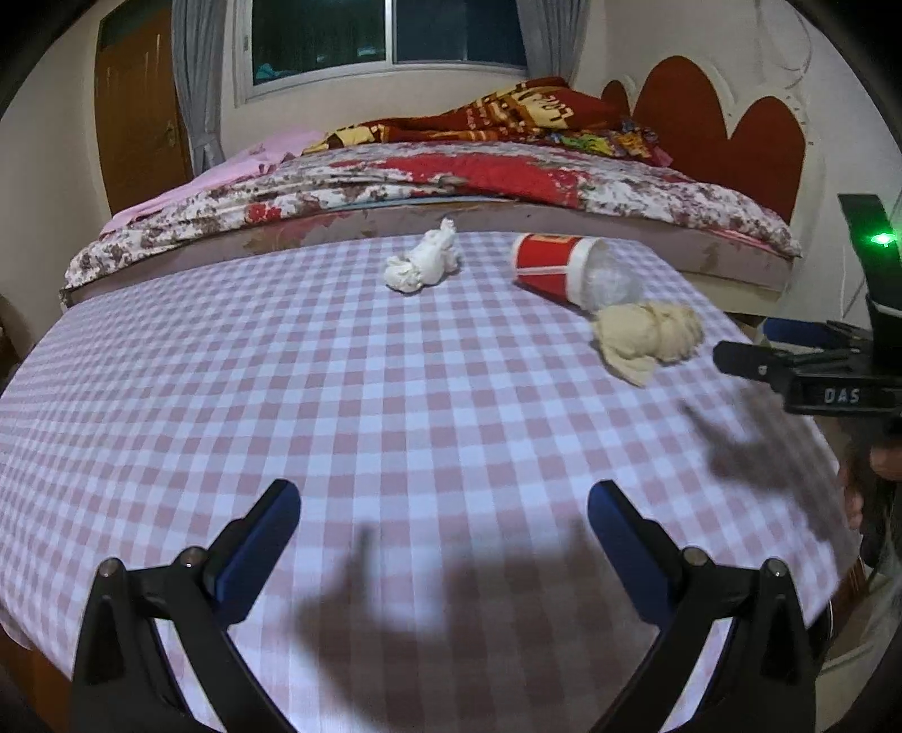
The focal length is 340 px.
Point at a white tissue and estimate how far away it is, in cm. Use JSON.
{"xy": [430, 260], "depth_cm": 31.4}
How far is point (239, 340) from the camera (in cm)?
27.2
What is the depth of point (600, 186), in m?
0.469
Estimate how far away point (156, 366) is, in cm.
24.6
